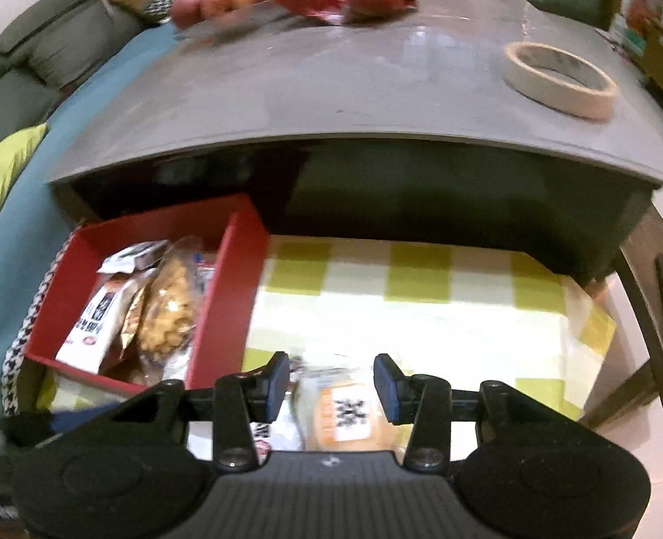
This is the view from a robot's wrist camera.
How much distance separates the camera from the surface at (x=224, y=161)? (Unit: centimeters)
About 24.4 cm.
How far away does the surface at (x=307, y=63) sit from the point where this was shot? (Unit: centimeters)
About 25.4 cm.
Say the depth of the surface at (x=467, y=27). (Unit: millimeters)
About 263 mm.
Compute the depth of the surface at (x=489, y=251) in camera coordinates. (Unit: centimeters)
About 27.0 cm.
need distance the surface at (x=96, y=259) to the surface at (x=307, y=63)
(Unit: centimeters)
About 38.1 cm.
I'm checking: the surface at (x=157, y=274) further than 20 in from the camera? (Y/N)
N.
